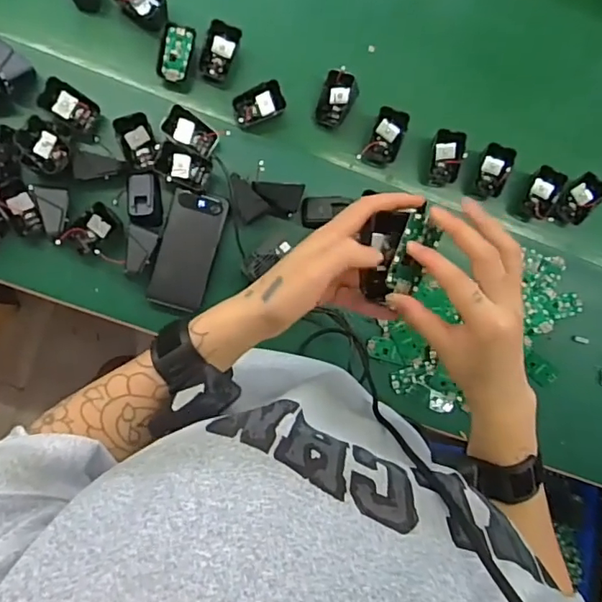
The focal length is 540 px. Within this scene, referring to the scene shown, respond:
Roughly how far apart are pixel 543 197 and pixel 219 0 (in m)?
0.567

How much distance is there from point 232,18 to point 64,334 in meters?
0.932

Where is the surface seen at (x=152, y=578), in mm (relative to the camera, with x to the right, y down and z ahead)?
(-62, 117, 228)

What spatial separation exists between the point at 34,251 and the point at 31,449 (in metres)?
0.439

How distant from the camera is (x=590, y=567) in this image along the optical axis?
100.9 cm

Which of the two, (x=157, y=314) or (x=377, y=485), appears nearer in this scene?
(x=377, y=485)

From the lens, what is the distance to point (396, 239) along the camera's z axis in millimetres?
414

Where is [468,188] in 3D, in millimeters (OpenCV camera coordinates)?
(238, -160, 775)

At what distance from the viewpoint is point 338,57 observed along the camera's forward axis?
0.915 m

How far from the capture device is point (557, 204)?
0.773 metres

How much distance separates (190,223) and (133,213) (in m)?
0.072

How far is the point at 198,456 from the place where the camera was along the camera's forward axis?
299 mm

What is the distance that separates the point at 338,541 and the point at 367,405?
29.4cm

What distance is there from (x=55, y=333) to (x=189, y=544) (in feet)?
4.280

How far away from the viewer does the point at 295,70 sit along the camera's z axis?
88.6 cm

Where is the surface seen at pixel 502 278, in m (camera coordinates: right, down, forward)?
(0.143, -0.016, 0.388)

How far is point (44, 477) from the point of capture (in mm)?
333

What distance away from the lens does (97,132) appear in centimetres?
71.5

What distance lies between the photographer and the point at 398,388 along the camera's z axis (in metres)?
0.758

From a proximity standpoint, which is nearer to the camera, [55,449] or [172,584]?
[172,584]

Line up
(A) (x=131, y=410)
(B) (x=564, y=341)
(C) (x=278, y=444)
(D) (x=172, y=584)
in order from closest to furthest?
1. (D) (x=172, y=584)
2. (C) (x=278, y=444)
3. (A) (x=131, y=410)
4. (B) (x=564, y=341)

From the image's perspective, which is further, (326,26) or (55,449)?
(326,26)

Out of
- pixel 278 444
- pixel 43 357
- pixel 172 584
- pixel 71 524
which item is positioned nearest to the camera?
pixel 172 584
